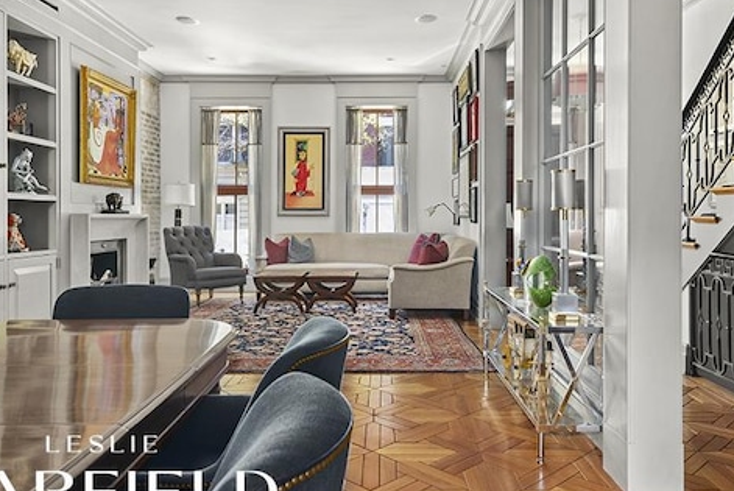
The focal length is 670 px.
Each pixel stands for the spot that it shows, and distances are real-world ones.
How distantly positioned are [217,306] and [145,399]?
22.0ft

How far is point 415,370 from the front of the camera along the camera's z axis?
455cm

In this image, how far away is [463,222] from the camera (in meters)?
8.21

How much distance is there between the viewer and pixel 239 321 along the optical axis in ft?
21.3

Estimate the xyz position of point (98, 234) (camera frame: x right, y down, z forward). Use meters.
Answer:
(-2.44, -0.10, 6.17)

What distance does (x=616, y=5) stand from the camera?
2631 millimetres

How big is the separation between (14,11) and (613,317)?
4.66 metres

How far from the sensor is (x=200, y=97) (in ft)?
30.5

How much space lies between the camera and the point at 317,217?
924cm

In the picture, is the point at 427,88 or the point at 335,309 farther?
the point at 427,88

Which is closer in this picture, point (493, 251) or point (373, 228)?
point (493, 251)

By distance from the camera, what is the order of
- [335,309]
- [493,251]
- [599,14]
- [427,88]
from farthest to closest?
[427,88], [335,309], [493,251], [599,14]

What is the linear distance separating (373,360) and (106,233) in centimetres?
305

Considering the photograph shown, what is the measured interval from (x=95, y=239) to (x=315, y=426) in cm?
592

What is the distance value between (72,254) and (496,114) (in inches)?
155

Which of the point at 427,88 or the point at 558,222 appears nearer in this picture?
the point at 558,222

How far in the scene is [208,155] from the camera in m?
9.29

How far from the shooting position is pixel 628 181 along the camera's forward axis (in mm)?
2523

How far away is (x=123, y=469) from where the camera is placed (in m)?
0.97

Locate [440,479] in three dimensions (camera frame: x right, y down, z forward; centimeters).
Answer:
(29, 94, 271)

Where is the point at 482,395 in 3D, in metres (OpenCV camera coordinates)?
(0.68, 0.88, 3.98)

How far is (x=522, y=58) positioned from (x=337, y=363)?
362cm

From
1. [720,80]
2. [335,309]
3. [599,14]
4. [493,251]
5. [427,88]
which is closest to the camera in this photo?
[599,14]
